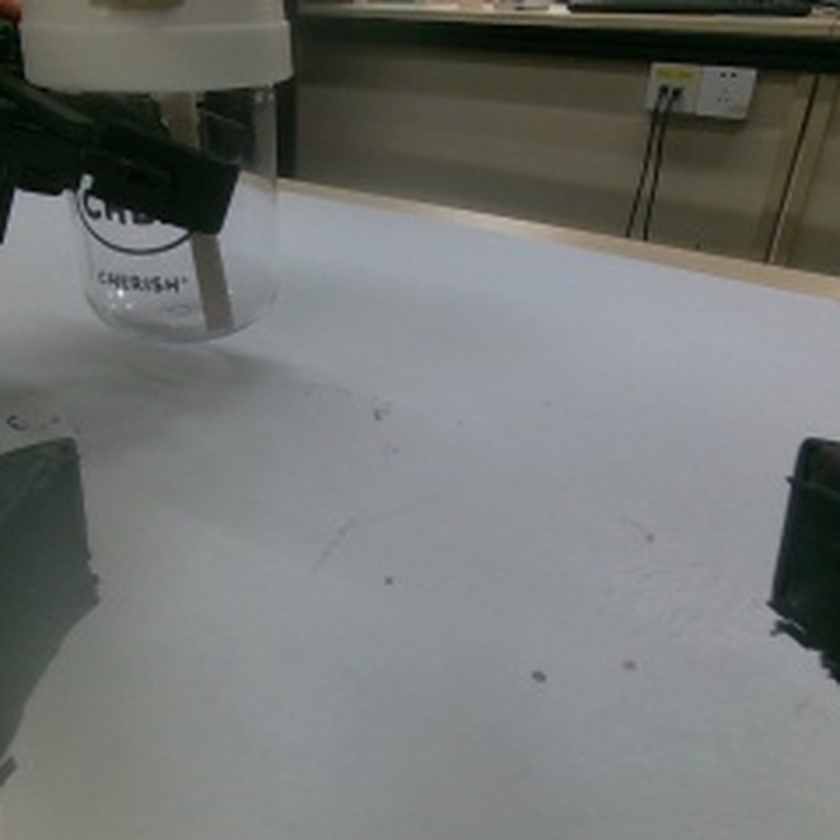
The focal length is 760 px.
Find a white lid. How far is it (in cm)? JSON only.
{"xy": [103, 43], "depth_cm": 21.0}
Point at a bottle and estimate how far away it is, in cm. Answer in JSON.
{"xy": [190, 57], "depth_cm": 21.5}
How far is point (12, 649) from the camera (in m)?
0.075
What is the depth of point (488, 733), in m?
0.163
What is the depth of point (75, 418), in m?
0.275
